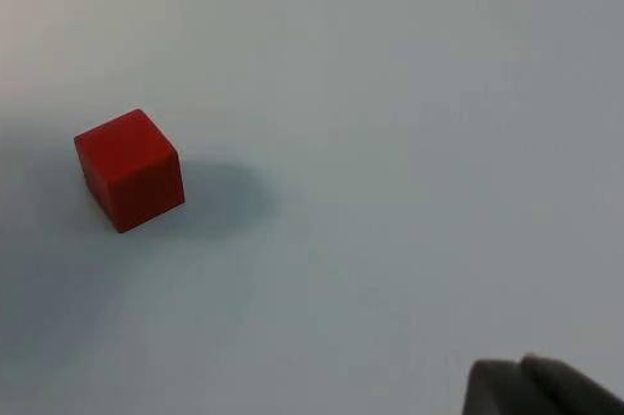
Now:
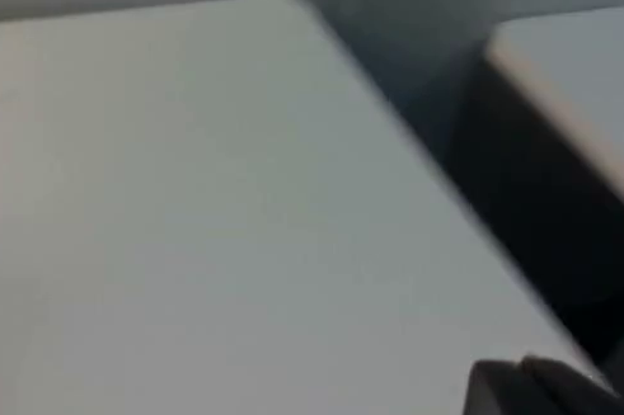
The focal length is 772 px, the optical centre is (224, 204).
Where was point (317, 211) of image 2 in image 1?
out of view
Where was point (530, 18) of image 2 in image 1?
out of view
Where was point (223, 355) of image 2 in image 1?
[593, 268]
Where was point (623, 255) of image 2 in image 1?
out of view
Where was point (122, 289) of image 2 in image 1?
[487, 181]
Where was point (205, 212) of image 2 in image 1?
[588, 115]
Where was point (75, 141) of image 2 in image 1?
[450, 25]
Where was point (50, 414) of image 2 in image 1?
[404, 285]
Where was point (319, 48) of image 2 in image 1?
out of view
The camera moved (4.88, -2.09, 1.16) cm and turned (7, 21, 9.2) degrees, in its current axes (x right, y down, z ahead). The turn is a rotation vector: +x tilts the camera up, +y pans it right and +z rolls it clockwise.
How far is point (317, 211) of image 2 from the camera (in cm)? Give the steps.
Match in image 1: out of view, so can't triangulate
Estimated depth ≈ 60.6 cm
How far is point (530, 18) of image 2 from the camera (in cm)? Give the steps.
Match in image 1: out of view, so can't triangulate
Estimated depth ≈ 99.0 cm
